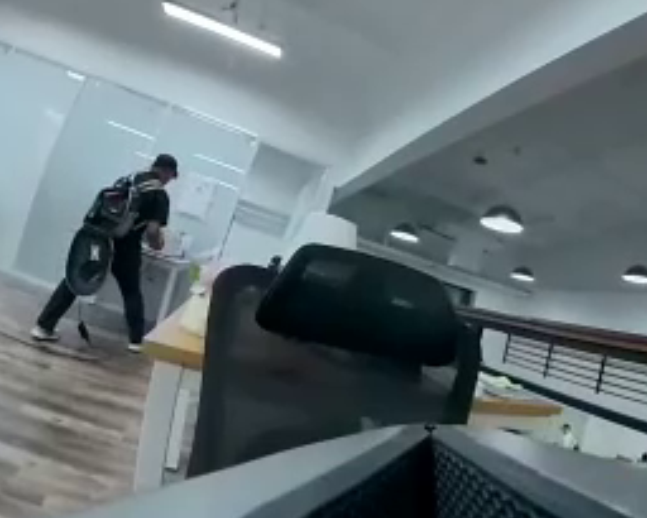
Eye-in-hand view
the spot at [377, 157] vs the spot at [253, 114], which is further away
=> spot at [253, 114]
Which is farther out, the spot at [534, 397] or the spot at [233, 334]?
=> spot at [534, 397]
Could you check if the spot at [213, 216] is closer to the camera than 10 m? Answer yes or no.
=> yes
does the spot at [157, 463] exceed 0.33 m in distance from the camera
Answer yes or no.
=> yes
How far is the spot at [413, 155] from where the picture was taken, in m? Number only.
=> 3.07
